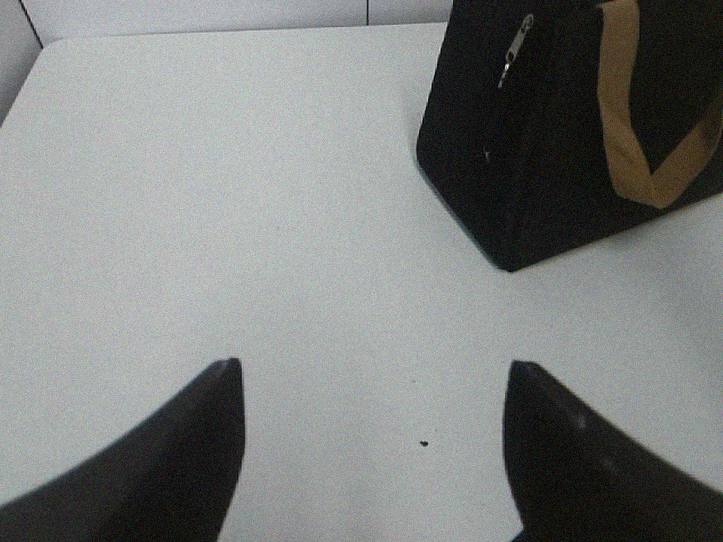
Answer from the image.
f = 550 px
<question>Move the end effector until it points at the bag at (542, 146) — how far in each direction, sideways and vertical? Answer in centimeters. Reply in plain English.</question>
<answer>To center the bag at (542, 146) on the tool axis, the gripper moves 11 cm to the right and 2 cm up.</answer>
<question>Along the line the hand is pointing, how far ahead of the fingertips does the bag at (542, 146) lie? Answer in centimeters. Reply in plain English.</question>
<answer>The along-axis distance from the fingertips to the bag at (542, 146) works out to 24 cm.</answer>
